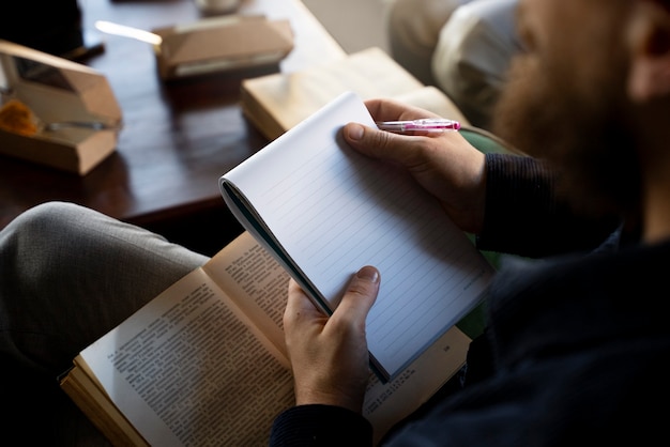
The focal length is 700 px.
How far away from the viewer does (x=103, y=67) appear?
1.19 metres

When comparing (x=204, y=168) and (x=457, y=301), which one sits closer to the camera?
(x=457, y=301)

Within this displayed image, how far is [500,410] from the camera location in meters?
0.44

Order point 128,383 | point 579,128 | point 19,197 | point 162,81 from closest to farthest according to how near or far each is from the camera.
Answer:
point 579,128
point 128,383
point 19,197
point 162,81

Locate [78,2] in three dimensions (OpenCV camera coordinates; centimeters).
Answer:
(-47, -40, 127)

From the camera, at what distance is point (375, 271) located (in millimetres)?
682

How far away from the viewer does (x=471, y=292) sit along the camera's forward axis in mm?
735

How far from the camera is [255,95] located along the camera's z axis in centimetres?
109

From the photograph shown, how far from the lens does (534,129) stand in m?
0.53

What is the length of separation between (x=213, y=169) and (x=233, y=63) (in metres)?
0.26

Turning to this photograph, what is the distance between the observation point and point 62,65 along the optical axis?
1.00 meters

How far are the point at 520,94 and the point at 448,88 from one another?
94 centimetres

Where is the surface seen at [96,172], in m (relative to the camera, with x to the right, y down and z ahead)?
(-0.35, -0.07, 1.01)

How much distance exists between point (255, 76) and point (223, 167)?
0.25 m

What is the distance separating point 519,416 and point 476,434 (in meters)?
0.03

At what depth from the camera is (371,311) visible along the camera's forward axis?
684 millimetres

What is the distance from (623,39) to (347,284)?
0.34 metres

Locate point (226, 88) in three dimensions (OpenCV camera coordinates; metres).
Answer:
(-0.19, -0.23, 1.19)

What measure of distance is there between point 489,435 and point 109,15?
1.11m

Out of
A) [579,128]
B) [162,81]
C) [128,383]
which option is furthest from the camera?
[162,81]

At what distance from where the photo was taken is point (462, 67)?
4.50ft

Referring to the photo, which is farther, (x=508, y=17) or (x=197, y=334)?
(x=508, y=17)

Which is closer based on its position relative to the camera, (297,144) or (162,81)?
(297,144)
